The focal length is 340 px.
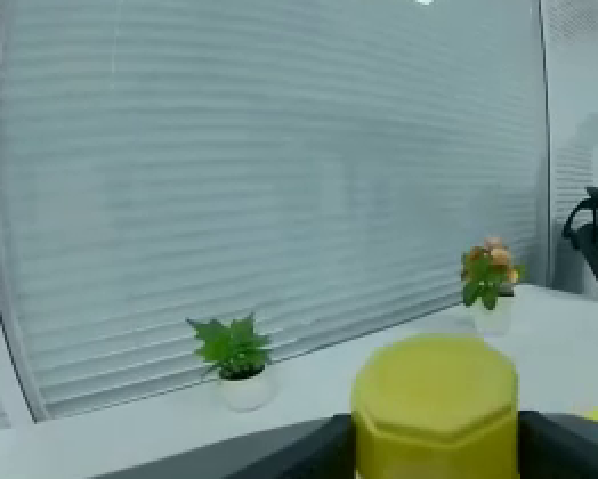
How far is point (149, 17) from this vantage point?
0.420m

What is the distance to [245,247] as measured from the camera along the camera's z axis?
48.8 centimetres

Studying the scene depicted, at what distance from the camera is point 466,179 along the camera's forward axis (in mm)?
613

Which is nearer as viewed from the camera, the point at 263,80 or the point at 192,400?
the point at 192,400

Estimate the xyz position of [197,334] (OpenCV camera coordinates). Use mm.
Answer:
(-110, 98, 376)

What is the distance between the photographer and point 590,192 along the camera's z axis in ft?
2.077

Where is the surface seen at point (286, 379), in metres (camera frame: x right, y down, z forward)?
(-0.022, 0.177, 0.434)

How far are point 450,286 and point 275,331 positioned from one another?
34.8 centimetres

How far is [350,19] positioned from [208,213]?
37.0 cm

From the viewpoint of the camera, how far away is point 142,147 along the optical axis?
435 mm

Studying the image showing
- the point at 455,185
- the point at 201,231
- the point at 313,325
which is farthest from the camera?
the point at 455,185

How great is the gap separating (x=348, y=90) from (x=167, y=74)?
0.256m

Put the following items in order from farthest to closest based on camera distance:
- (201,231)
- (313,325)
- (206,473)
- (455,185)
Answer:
(455,185)
(313,325)
(201,231)
(206,473)

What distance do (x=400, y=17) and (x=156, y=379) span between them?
0.677m

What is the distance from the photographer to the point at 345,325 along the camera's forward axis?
1.787ft

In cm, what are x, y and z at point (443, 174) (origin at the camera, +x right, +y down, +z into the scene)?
(26.1, -12.5, 59.3)

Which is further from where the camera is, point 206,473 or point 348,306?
point 348,306

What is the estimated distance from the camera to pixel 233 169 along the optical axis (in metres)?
0.476

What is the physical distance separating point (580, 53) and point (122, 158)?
117.4cm

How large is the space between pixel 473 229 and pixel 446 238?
7.9cm

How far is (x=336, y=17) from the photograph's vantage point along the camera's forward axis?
19.77 inches

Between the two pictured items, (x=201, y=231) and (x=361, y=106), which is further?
(x=361, y=106)

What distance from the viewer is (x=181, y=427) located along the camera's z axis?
0.357m
